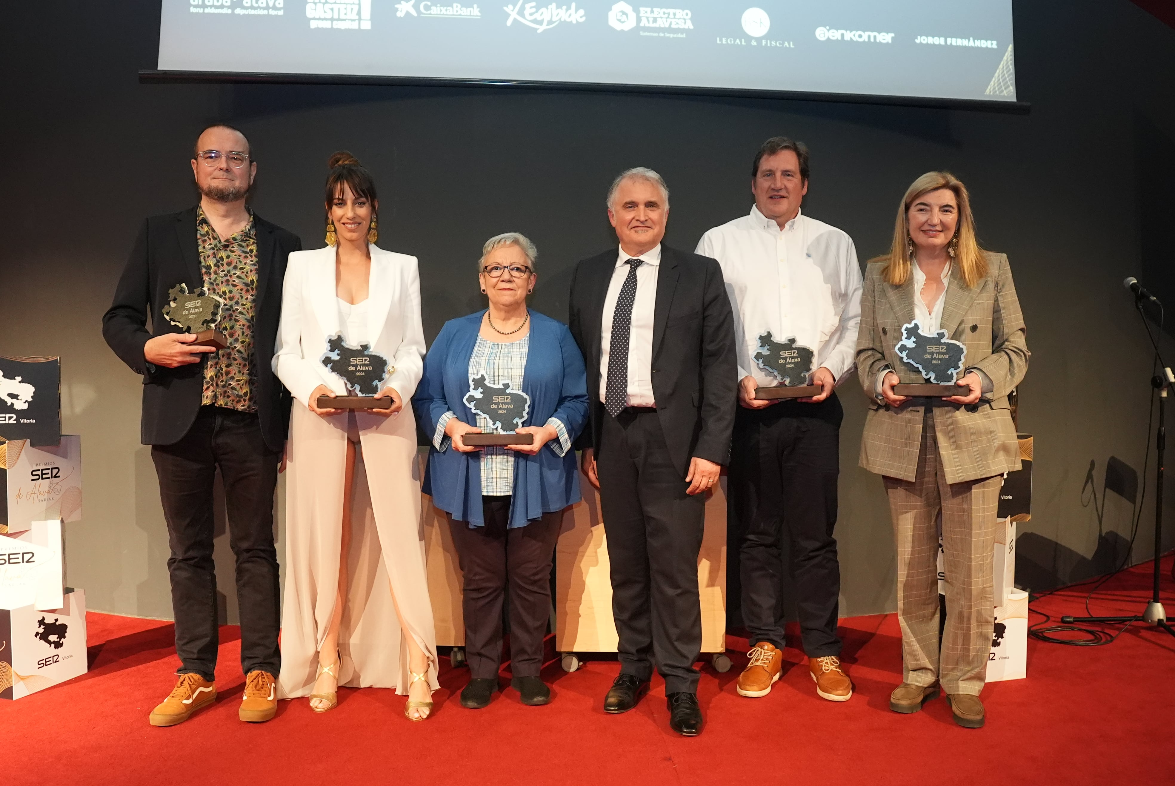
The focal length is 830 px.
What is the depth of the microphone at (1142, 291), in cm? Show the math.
Edges: (1128, 277), (1155, 302)
Physical span parallel to the image plane ≈ 16.8 cm
Span in pixels = sqrt((1155 - 1128)^2 + (302 - 277)^2) = 37 px
Distance from the camera = focal length * physical span / span in pixels = 830 * 16.8 / 37 = 376.9 cm
